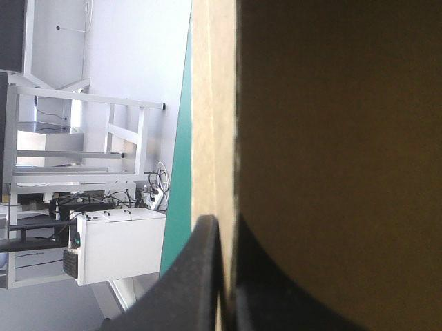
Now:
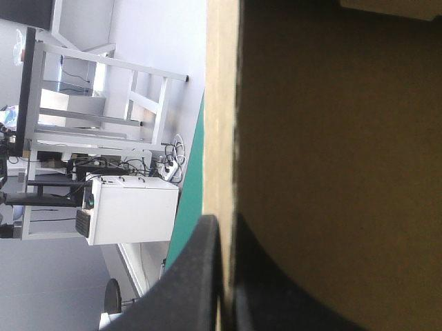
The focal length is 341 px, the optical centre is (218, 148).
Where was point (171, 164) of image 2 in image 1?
[156, 192]
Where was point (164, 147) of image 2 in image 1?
[148, 176]
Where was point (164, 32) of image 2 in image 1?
[136, 63]
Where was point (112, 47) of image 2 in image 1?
[87, 83]
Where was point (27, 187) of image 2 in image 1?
[10, 232]
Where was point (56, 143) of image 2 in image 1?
[37, 184]
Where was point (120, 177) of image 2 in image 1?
[105, 212]
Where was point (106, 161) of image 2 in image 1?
[89, 197]
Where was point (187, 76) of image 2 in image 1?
[164, 104]
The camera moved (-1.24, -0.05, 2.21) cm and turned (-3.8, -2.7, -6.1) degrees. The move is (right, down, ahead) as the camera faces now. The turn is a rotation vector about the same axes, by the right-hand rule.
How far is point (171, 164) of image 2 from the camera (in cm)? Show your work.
In image 1: (156, 192)
Lens distortion: small
Without the rotation = (156, 192) rotated by (3.8, 2.7, 6.1) degrees = (170, 163)
Disparity in x = 170 - 171 = -1 px, too small to triangulate
Depth: about 251.3 cm
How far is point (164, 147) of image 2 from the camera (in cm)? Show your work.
In image 1: (148, 176)
Lens distortion: small
Without the rotation = (148, 176) rotated by (3.8, 2.7, 6.1) degrees = (163, 147)
Disparity in x = 163 - 164 = -1 px, too small to triangulate
Depth: about 254.5 cm
